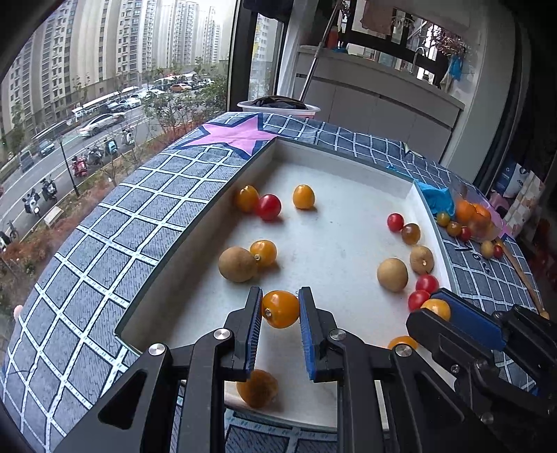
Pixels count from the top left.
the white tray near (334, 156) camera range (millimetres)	268
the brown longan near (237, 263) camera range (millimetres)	134
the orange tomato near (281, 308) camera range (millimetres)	105
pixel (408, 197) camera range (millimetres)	257
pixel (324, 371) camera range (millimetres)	64
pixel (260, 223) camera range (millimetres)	191
